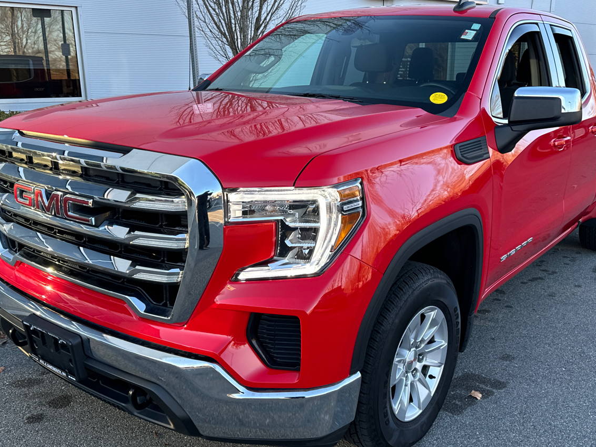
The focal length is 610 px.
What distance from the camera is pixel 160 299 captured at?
7.25 ft

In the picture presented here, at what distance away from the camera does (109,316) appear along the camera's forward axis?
2.27m

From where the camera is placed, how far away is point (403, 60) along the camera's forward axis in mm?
3356

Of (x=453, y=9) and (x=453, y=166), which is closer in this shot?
(x=453, y=166)

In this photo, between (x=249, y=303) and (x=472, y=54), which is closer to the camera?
(x=249, y=303)

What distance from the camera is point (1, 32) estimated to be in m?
8.60

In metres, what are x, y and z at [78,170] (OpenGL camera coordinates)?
(-0.80, 0.19, -2.29)

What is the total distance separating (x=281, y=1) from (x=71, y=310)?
7.20 meters

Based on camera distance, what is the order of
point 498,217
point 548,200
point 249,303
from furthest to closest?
point 548,200
point 498,217
point 249,303

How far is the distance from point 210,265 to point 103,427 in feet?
4.68

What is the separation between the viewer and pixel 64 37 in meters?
9.16

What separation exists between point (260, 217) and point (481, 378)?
6.77 feet

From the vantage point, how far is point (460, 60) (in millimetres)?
3169

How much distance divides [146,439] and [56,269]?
0.95 metres

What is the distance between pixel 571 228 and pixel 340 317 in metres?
3.20

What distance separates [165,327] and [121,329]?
0.63ft

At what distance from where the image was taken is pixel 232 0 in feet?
26.2

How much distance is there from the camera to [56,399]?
10.7 ft

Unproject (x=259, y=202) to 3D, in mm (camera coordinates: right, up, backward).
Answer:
(-126, 69, -2030)

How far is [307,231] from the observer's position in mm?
2062

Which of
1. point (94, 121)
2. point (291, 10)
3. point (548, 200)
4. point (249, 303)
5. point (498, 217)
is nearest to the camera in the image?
point (249, 303)

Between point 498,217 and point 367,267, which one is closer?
point 367,267

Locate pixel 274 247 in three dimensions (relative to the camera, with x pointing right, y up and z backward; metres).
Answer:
(-0.08, -0.08, -2.05)
